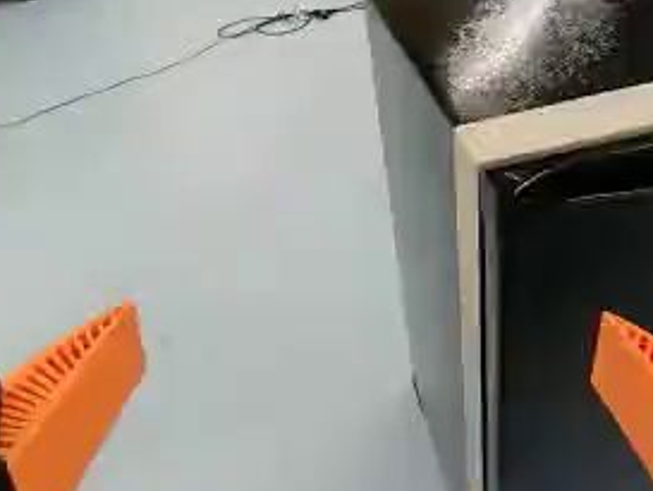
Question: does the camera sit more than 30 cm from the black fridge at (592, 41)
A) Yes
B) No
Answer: A

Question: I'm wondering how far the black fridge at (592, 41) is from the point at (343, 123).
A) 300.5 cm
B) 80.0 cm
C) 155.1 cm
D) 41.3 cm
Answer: C

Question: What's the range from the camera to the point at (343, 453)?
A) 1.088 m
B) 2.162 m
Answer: A

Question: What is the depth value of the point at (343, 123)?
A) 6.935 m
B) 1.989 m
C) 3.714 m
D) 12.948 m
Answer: B

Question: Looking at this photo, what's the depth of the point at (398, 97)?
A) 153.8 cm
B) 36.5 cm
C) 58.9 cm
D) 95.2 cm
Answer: C

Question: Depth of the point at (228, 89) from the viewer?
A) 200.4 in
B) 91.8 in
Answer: B

